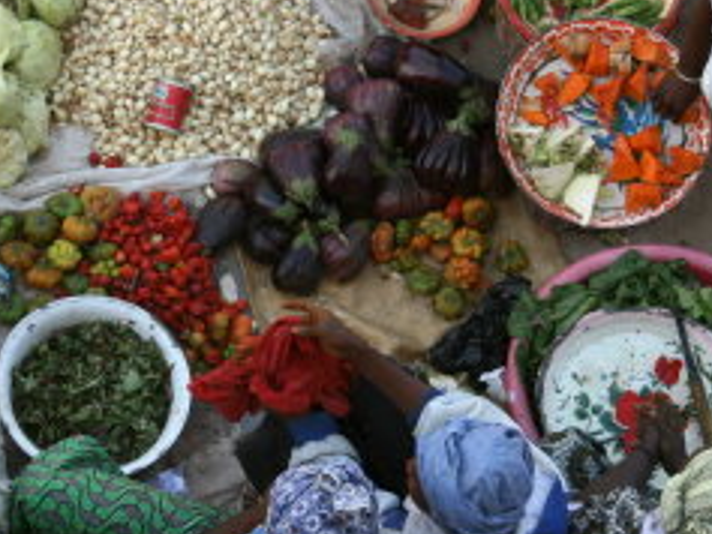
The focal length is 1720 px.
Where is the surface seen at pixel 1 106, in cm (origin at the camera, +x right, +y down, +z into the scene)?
(-101, -46, 482)

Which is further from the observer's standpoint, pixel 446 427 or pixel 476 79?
pixel 476 79

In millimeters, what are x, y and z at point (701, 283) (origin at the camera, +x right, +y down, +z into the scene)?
(972, 44, 4987)

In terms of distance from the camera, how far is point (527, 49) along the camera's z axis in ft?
16.9

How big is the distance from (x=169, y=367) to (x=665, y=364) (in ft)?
4.45

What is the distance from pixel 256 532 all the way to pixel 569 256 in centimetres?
183

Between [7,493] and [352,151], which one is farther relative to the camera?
[352,151]

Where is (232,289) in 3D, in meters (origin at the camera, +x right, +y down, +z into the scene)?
(-0.36, 0.07, 5.06)

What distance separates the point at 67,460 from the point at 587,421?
141 cm

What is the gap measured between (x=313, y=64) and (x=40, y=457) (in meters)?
1.61

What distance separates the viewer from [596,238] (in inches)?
210

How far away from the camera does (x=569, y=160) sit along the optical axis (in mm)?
5107

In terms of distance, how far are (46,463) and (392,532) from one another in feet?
3.32

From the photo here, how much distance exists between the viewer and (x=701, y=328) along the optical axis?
189 inches

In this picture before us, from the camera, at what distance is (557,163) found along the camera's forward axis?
5.10m

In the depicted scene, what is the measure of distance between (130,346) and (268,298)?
19.0 inches

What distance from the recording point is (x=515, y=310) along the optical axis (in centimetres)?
490

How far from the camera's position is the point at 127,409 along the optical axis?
4754 mm

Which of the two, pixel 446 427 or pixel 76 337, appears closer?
pixel 446 427

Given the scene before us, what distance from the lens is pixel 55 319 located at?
4.75 metres

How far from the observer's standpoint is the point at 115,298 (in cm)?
484
